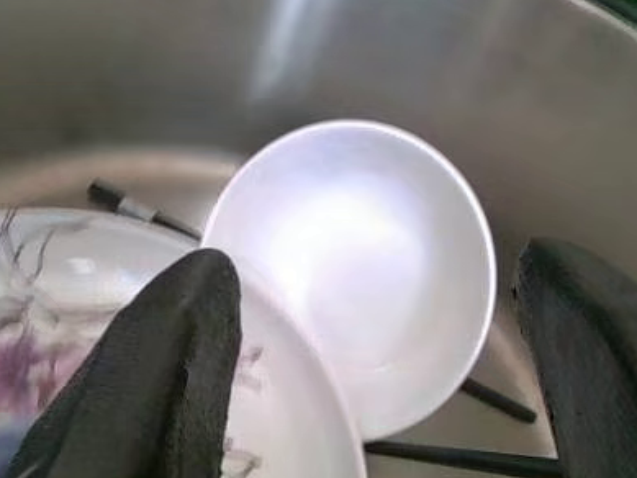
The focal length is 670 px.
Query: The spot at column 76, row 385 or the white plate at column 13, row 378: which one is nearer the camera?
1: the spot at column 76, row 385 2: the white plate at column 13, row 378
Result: 1
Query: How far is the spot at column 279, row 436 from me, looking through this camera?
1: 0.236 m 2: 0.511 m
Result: 1
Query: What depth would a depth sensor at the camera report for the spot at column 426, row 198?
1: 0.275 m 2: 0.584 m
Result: 1
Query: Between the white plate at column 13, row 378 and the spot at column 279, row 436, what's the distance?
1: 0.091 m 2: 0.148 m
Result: 1
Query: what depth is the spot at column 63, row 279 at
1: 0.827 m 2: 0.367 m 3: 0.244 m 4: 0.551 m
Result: 3
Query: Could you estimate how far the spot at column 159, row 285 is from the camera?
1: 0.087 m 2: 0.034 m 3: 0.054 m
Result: 1
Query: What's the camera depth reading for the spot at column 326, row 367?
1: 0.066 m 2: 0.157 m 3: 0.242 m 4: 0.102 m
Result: 3
